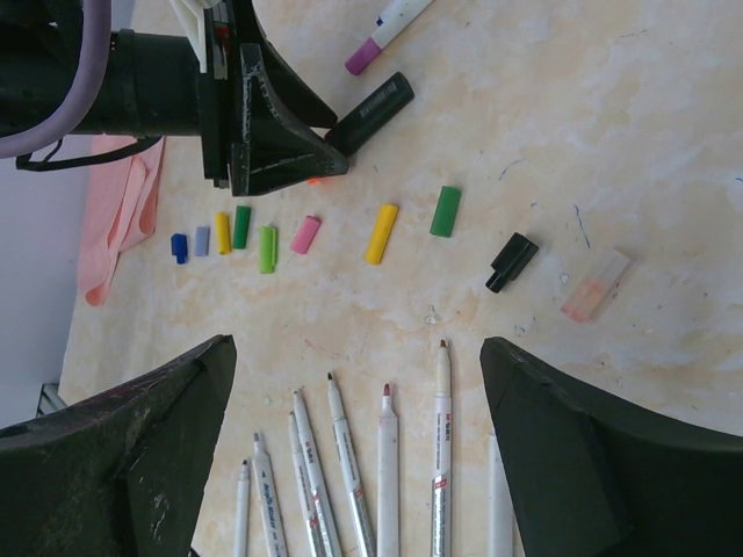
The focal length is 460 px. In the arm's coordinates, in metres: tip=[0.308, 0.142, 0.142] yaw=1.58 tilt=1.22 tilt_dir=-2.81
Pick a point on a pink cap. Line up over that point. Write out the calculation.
Pink cap: at (303, 240)
Going straight down, the gripper lands at: (516, 361)
Error right in the image: about -0.163 m
Error up in the image: about 0.100 m
Image right, in the arm's axes = (cos(yaw), sin(yaw)) = (cos(1.58), sin(1.58)) = (-0.009, 1.000)
Image up, in the arm's axes = (-sin(yaw), cos(yaw)) = (-1.000, -0.009)
Move = error right * image right + error up * image up = -0.163 * (-0.009, 1.000) + 0.100 * (-1.000, -0.009) = (-0.099, -0.164) m
Target = tip + move = (0.308, 0.142) + (-0.099, -0.164) = (0.209, -0.022) m
Length of the move = sqrt((-0.099)^2 + (-0.164)^2) = 0.192 m
Lined up before the move (within 0.02 m)? 0.192 >= 0.02, so no
